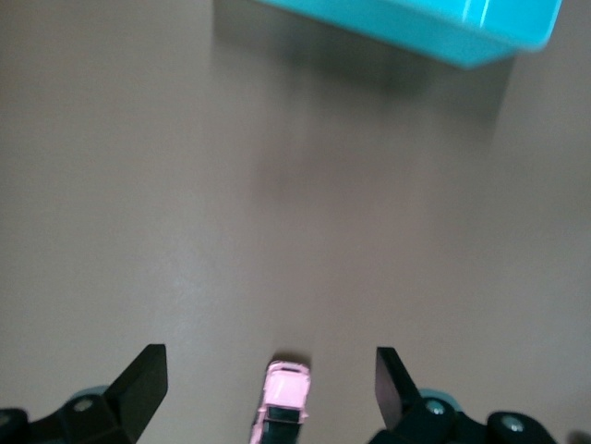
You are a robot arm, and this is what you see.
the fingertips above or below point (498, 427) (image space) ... above
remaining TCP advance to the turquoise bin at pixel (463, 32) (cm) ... 18.9
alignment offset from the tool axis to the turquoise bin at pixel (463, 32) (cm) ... 16.6 right; 21.6 up
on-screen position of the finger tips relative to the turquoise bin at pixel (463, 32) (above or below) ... below
